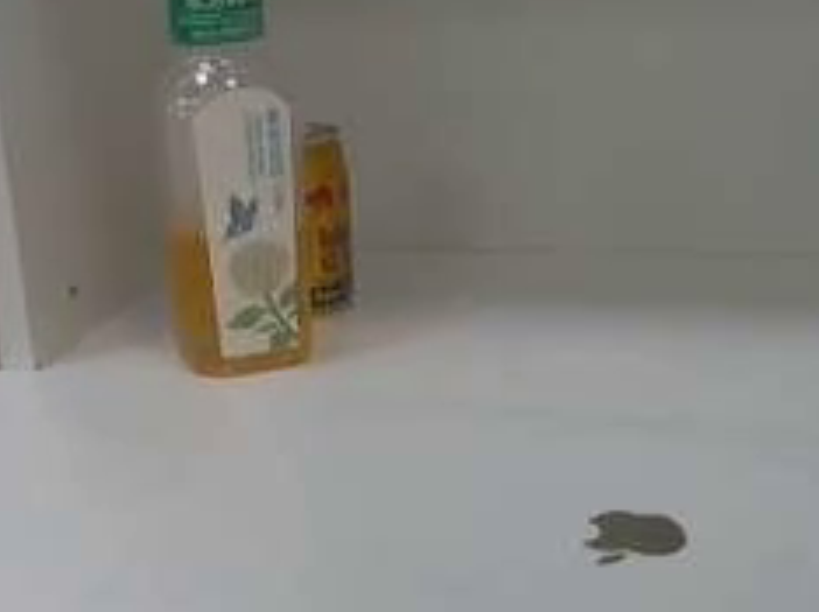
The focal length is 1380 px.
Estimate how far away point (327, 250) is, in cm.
70.0
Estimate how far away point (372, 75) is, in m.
0.794
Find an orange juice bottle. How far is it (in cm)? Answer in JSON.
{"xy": [229, 124], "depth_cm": 59.1}
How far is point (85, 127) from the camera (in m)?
0.697
